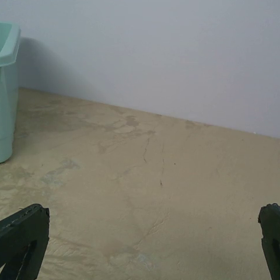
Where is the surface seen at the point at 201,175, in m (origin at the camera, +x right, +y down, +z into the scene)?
(0.092, 0.053, 0.338)

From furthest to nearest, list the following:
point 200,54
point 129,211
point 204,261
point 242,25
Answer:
point 200,54
point 242,25
point 129,211
point 204,261

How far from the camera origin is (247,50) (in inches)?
15.92

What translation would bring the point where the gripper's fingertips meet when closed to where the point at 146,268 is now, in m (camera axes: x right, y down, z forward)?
(0.001, 0.087, 0.116)

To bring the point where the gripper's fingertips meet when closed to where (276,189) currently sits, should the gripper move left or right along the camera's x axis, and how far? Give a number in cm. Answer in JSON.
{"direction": "right", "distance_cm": 19.7}

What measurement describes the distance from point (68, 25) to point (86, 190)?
34.7cm

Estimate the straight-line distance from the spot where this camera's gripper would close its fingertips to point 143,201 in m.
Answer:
0.192

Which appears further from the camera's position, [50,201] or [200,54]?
[200,54]

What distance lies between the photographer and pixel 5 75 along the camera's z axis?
261 mm

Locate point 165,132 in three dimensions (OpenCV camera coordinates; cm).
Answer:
(4.9, -1.4, 44.1)

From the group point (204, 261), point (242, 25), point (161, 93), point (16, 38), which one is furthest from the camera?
point (161, 93)

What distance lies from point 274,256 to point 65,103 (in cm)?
48.9

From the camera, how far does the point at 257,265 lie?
22.3 centimetres

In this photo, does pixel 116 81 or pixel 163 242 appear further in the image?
pixel 116 81

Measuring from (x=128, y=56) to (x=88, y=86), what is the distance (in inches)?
4.66

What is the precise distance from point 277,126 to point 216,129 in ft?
0.416

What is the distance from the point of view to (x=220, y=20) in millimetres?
390

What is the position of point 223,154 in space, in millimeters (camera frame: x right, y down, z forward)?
(148, 25, 396)

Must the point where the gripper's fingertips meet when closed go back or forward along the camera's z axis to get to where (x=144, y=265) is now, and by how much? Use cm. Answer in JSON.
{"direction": "forward", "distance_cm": 11.8}

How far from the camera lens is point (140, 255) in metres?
0.221

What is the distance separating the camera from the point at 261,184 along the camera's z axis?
333mm

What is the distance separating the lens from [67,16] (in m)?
0.451

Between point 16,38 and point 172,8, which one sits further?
point 172,8

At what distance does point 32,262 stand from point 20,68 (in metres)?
0.549

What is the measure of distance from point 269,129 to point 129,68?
0.324 meters

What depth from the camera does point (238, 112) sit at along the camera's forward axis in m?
0.467

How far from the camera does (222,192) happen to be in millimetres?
310
